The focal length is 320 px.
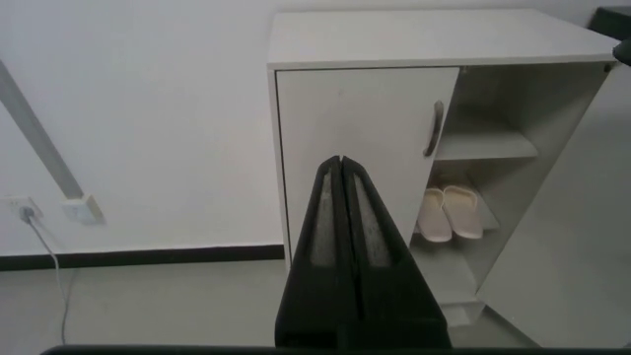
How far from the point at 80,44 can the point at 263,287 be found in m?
0.669

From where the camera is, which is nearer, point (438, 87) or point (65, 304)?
point (438, 87)

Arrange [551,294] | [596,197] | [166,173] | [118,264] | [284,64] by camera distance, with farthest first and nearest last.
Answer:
1. [118,264]
2. [166,173]
3. [551,294]
4. [596,197]
5. [284,64]

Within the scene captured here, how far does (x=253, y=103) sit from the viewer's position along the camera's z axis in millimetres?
632

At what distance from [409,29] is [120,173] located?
0.660 metres

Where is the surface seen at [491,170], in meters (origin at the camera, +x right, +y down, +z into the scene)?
(0.373, -0.022, 0.670)

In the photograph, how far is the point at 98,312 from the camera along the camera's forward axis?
83.6 cm

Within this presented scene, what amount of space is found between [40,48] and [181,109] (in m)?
0.241

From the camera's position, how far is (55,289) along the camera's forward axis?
0.878m

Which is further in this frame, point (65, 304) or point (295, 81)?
point (65, 304)

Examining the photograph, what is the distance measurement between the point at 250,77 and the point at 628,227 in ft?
2.080

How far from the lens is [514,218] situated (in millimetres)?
599

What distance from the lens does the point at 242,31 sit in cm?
55.2

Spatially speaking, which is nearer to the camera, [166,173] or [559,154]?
[559,154]

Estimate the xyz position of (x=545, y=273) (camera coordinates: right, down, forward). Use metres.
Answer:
(0.417, 0.166, 0.573)

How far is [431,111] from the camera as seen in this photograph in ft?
1.315

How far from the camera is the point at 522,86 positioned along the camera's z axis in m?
0.570

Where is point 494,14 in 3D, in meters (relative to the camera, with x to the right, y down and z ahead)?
(0.298, -0.272, 0.525)

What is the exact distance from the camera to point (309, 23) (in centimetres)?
47.7

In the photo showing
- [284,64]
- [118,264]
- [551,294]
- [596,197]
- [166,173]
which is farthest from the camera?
[118,264]

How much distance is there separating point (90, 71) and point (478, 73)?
2.393 ft

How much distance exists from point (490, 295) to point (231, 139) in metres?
0.647

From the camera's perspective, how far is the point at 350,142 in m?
0.417
